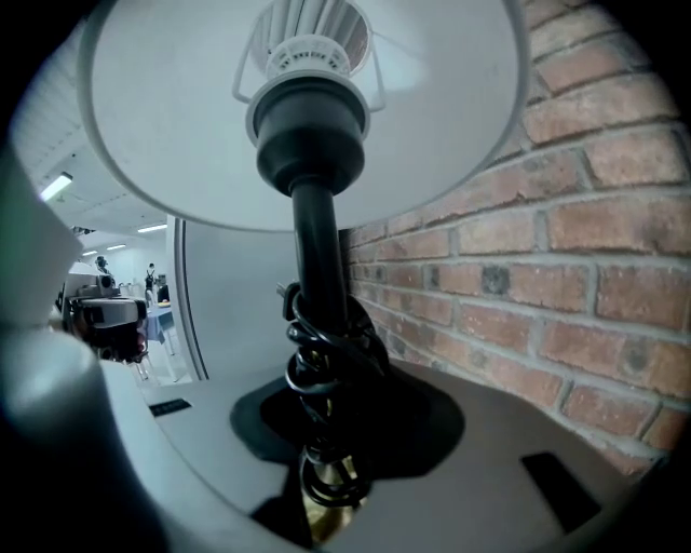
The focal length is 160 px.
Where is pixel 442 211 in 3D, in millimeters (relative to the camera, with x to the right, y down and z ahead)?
(155, -108, 235)

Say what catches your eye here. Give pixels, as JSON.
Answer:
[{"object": "cord", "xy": [322, 362]}]

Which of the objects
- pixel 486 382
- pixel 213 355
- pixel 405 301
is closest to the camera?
pixel 486 382

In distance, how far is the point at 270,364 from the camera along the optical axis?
1.542ft

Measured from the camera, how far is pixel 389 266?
15.42 inches

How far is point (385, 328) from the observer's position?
42.3 centimetres

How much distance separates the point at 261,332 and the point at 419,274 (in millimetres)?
467

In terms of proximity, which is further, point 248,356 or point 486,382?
point 248,356

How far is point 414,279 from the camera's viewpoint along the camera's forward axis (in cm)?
31.5

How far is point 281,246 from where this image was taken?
1.532 feet

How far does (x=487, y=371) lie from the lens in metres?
0.169

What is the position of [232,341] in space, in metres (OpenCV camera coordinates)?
(-0.354, 0.199, 0.425)

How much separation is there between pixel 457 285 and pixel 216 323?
0.603 meters

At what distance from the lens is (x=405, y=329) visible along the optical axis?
346 millimetres

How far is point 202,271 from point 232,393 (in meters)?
0.420

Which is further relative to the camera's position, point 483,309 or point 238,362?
point 238,362

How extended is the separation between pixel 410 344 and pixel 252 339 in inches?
17.78

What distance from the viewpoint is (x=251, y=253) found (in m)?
0.435
